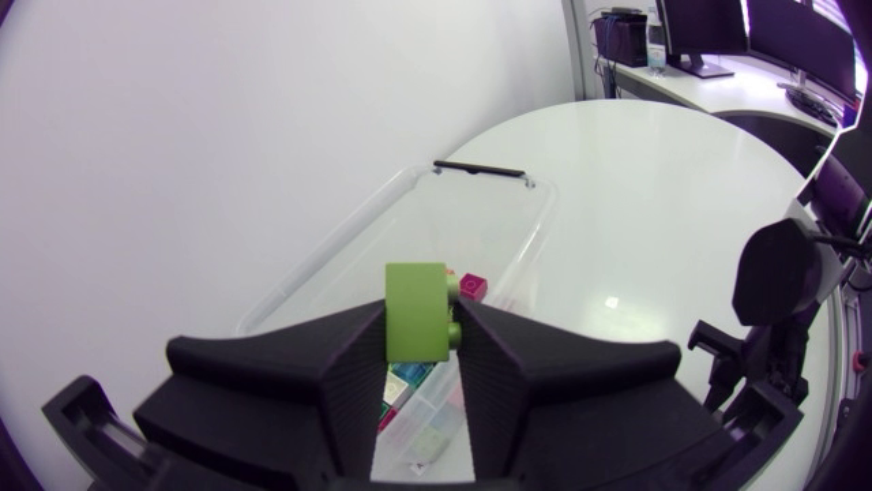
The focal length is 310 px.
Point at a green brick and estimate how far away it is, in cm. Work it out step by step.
Location: (416, 311)
Opposite edges: (421, 263), (423, 364)
Span in pixels = √((423 - 421)² + (364 - 263)²) = 101 px
Actual span ≈ 3.2 cm
Depth = focal length × actual span / span in pixels = 310 × 3.2 / 101 = 9.8 cm
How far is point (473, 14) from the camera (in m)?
0.69
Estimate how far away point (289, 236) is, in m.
0.51
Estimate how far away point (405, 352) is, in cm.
8.8
